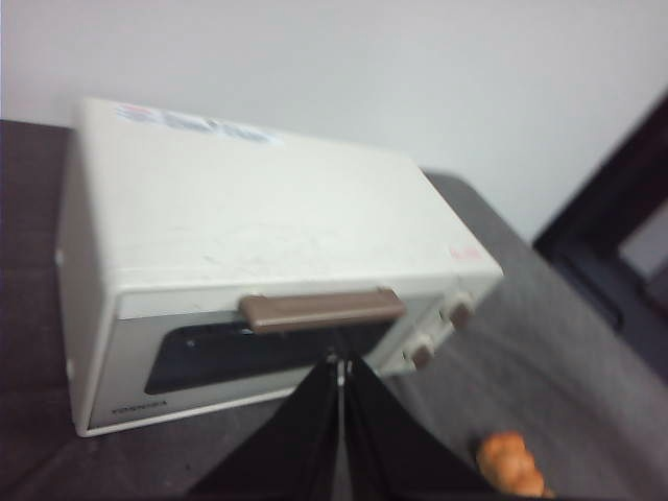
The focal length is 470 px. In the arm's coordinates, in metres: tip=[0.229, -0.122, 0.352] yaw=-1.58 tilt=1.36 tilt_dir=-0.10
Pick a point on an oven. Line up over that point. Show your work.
Oven: at (261, 218)
Spot straight below the gripper: below the picture
Gap right in the picture ~ -0.024 m
Gap up in the picture ~ 0.233 m
Picture right, in the arm's axes = (cos(yaw), sin(yaw)) = (cos(-1.58), sin(-1.58)) = (-0.009, -1.000)
Picture up, in the arm's axes = (-sin(yaw), cos(yaw)) = (1.000, -0.009)
Move = gap right * picture right + gap up * picture up = -0.024 * (-0.009, -1.000) + 0.233 * (1.000, -0.009) = (0.233, 0.022) m
Goal = tip + move = (0.229, -0.122) + (0.233, 0.022) = (0.462, -0.100) m
Distance to move = sqrt(0.233**2 + 0.022**2) = 0.234 m
Lined up before the move (within 0.02 m)? 0.234 >= 0.02, so no
